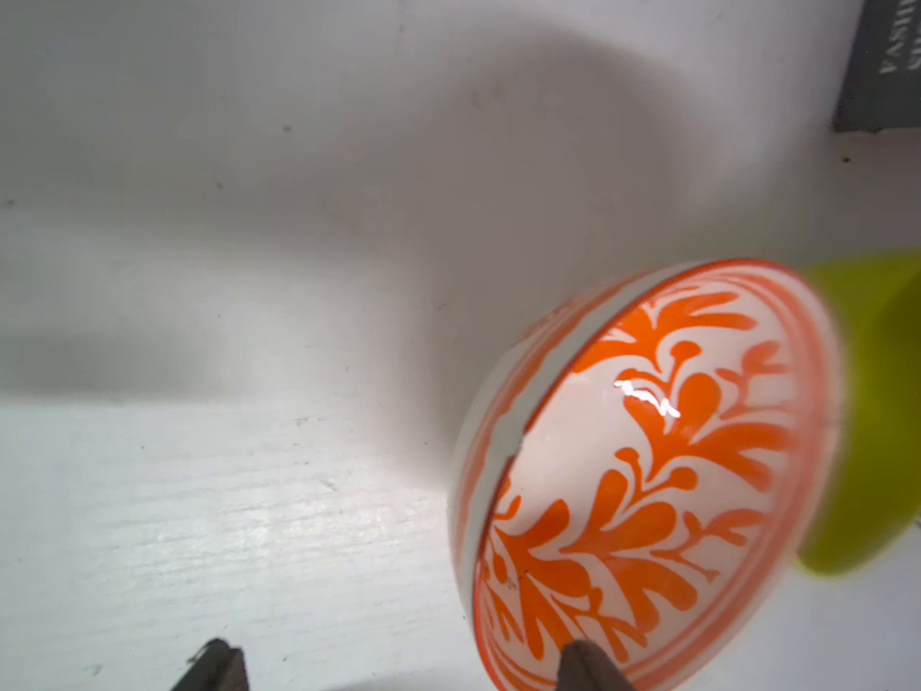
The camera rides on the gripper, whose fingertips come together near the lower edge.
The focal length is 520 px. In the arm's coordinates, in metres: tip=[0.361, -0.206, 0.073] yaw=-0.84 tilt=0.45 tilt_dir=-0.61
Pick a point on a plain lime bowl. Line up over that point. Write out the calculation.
Plain lime bowl: pixel (918, 305)
Going straight down, the gripper lands at: (314, 483)
Offset right in the picture ≈ 0.208 m
Offset up in the picture ≈ 0.035 m
Picture right, in the arm's axes = (cos(yaw), sin(yaw)) = (cos(-0.84), sin(-0.84)) = (0.667, -0.745)
Picture up, in the arm's axes = (-sin(yaw), cos(yaw)) = (0.745, 0.667)
Move = offset right × picture right + offset up × picture up = 0.208 × (0.667, -0.745) + 0.035 × (0.745, 0.667) = (0.165, -0.132) m
New position = tip + move = (0.361, -0.206) + (0.165, -0.132) = (0.526, -0.338) m
Length of the move = √(0.165² + (-0.132)²) = 0.211 m
Already lined up (within 0.02 m)? 0.211 ≥ 0.02, so no
